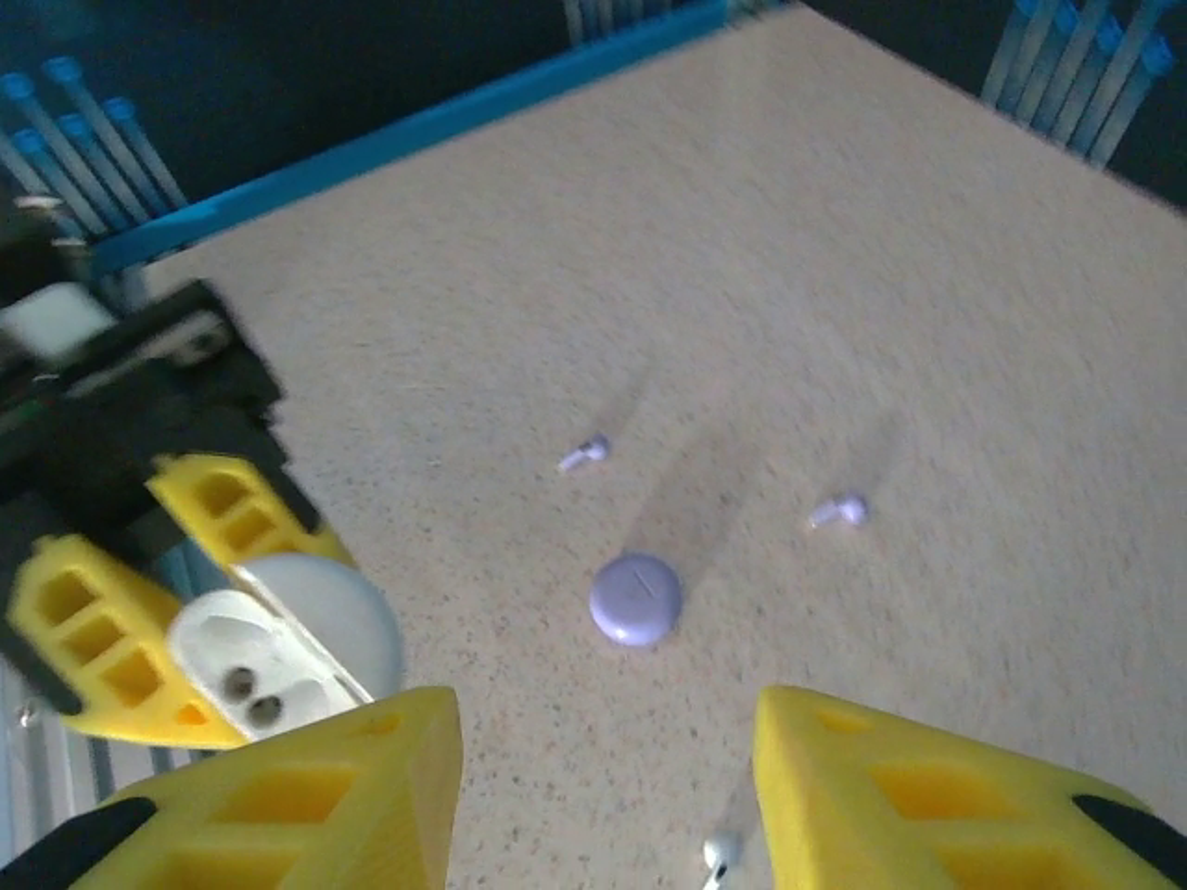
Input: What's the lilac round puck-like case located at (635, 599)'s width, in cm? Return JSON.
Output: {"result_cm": 4.8}
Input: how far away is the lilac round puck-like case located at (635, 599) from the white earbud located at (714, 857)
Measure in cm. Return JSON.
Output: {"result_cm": 12.4}
